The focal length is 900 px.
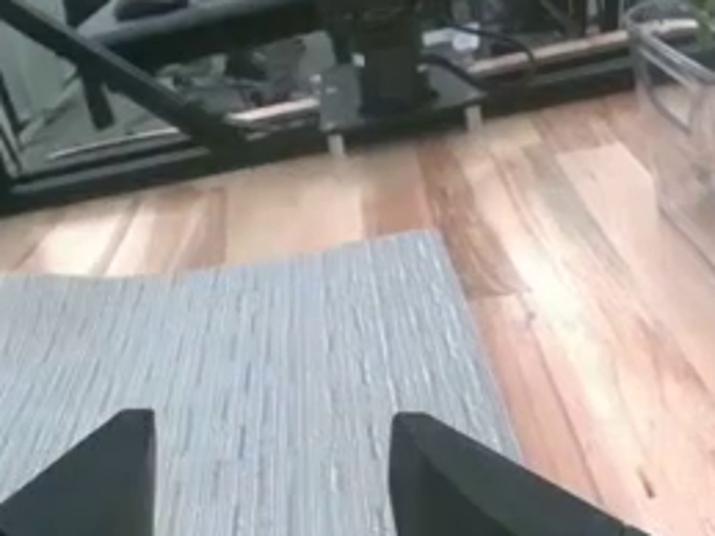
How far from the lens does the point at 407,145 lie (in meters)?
0.718

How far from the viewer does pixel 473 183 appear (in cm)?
62.1

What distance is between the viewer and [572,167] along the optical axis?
620mm

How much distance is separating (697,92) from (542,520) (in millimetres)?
431

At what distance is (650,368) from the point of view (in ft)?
1.318

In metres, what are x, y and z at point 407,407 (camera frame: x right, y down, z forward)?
(0.020, 0.061, 0.398)

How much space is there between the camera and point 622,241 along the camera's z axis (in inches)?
20.10

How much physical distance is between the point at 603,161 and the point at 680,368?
0.799 feet

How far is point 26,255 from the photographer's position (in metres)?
0.669

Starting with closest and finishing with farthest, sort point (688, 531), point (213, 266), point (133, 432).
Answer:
point (133, 432) → point (688, 531) → point (213, 266)

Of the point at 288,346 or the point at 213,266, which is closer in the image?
the point at 288,346

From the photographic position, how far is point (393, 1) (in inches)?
26.81

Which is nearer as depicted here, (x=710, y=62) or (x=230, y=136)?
(x=710, y=62)

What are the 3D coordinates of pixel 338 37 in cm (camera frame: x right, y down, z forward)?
(-1.9, -18.4, 73.1)

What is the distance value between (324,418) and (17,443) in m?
0.151

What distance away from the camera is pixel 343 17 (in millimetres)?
696

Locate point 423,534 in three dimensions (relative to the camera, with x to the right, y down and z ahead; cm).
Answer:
(0.7, 2.8, 9.6)

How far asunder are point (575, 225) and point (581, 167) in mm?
91

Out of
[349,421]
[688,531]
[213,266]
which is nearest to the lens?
[688,531]

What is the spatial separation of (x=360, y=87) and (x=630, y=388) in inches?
17.04

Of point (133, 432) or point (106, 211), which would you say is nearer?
point (133, 432)

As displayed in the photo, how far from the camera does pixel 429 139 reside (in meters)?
0.721

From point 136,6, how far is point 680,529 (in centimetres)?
111.9
